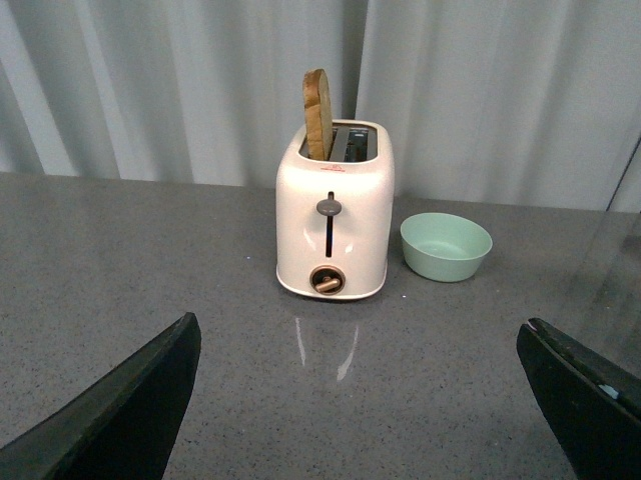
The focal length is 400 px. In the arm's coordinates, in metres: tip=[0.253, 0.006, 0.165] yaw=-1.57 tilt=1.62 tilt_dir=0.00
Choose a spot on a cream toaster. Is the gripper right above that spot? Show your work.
Cream toaster: pixel (335, 202)
Spot straight below the gripper: below the picture
Gap right in the picture ~ 0.008 m
Gap up in the picture ~ 0.279 m
Picture right, in the arm's axes = (cos(yaw), sin(yaw)) = (cos(-1.57), sin(-1.57)) = (0.001, -1.000)
Picture up, in the arm's axes = (-sin(yaw), cos(yaw)) = (1.000, 0.001)
Move = gap right * picture right + gap up * picture up = 0.008 * (0.001, -1.000) + 0.279 * (1.000, 0.001) = (0.279, -0.008) m
Goal = tip + move = (0.253, 0.006) + (0.279, -0.008) = (0.532, -0.002) m
Length of the move = sqrt(0.279**2 + (-0.008)**2) = 0.279 m
Lined up (within 0.02 m)? 0.279 >= 0.02, so no
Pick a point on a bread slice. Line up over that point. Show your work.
Bread slice: pixel (314, 82)
Spot straight below the gripper: below the picture
Gap right in the picture ~ -0.015 m
Gap up in the picture ~ 0.374 m
Picture right, in the arm's axes = (cos(yaw), sin(yaw)) = (cos(-1.57), sin(-1.57)) = (0.001, -1.000)
Picture up, in the arm's axes = (-sin(yaw), cos(yaw)) = (1.000, 0.001)
Move = gap right * picture right + gap up * picture up = -0.015 * (0.001, -1.000) + 0.374 * (1.000, 0.001) = (0.374, 0.015) m
Goal = tip + move = (0.253, 0.006) + (0.374, 0.015) = (0.627, 0.021) m
Length of the move = sqrt(0.374**2 + 0.015**2) = 0.374 m
Lined up already (within 0.02 m)? 0.374 >= 0.02, so no
